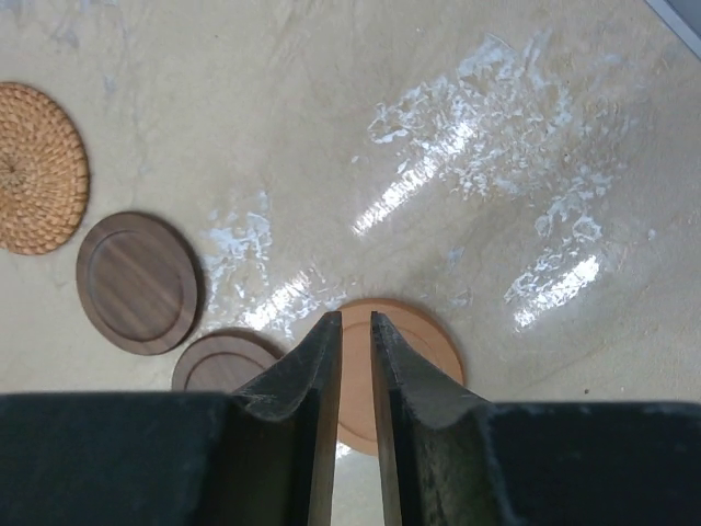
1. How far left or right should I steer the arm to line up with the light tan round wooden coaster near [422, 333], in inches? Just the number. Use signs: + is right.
1.3
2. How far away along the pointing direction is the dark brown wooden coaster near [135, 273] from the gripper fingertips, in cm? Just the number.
8.4
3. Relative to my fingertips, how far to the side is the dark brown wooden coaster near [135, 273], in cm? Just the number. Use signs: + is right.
-13.6
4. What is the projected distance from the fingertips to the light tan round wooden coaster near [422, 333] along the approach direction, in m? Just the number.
0.036
